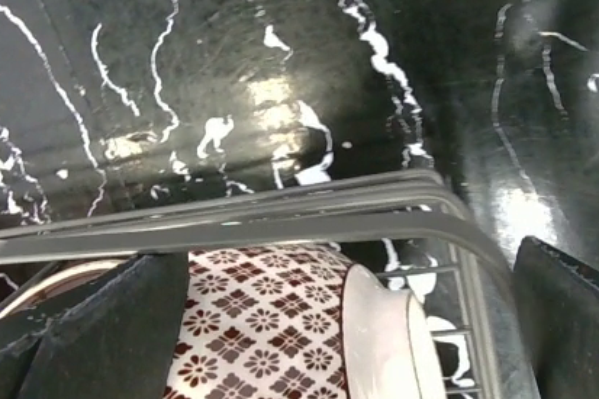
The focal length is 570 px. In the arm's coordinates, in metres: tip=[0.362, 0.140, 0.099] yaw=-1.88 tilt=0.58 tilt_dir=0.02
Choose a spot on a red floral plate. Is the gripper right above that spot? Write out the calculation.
Red floral plate: at (245, 386)
Where the gripper would land: (392, 153)
Offset right in the picture: about -0.017 m
Offset up in the picture: about -0.022 m
Picture right, in the arm's axes = (cos(yaw), sin(yaw)) = (cos(-1.88), sin(-1.88)) = (-0.304, -0.953)
Picture up, in the arm's axes = (-sin(yaw), cos(yaw)) = (0.953, -0.304)
Move = offset right * picture right + offset up * picture up = -0.017 * (-0.304, -0.953) + (-0.022) * (0.953, -0.304) = (-0.016, 0.023) m
Goal = tip + move = (0.362, 0.140) + (-0.016, 0.023) = (0.346, 0.163) m
Length of the move = sqrt((-0.016)^2 + 0.023^2) = 0.028 m
Lined up (within 0.02 m)? 0.028 >= 0.02, so no
